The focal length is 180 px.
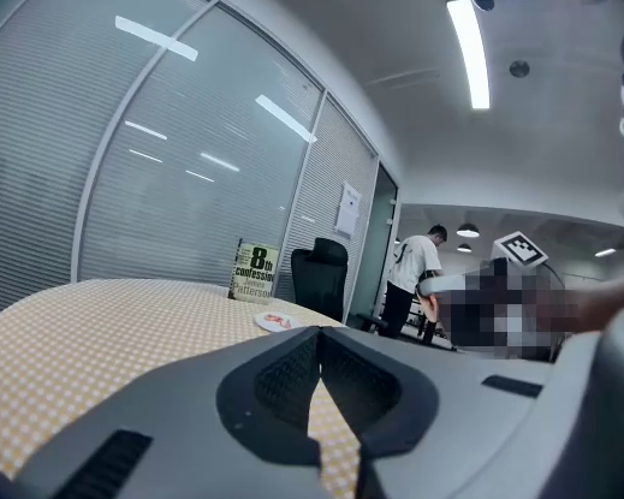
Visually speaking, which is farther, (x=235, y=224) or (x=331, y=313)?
(x=331, y=313)

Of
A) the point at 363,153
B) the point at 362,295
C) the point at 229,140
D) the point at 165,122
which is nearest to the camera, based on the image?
the point at 165,122

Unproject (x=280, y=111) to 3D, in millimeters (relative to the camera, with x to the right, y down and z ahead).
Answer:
(-212, -924, 1013)

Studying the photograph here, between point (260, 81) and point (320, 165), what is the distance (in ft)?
2.462

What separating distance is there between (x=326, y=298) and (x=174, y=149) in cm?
125.6

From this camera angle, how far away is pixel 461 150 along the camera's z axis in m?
2.184

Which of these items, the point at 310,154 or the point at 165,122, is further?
the point at 310,154

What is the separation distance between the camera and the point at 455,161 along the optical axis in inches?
88.60

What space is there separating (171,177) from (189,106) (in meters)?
0.376

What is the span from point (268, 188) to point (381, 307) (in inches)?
99.55

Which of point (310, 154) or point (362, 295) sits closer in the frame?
point (310, 154)

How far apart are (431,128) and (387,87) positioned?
1236 millimetres

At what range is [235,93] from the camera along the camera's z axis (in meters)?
0.775

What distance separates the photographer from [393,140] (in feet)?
7.762

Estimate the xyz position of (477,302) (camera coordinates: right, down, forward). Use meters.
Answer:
(0.219, 0.073, 0.186)

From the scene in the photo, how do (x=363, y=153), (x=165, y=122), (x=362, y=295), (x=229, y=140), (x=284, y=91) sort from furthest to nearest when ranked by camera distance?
(x=362, y=295), (x=363, y=153), (x=284, y=91), (x=229, y=140), (x=165, y=122)

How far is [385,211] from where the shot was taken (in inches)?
108.12

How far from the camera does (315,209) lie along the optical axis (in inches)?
55.39

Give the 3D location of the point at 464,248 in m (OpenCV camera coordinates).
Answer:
(3.055, 0.011, 2.992)

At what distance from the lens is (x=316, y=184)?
4.489 feet

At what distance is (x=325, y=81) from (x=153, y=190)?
160.5 cm

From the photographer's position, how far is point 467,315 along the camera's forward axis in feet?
0.634

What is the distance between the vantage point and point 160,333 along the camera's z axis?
32.8 centimetres
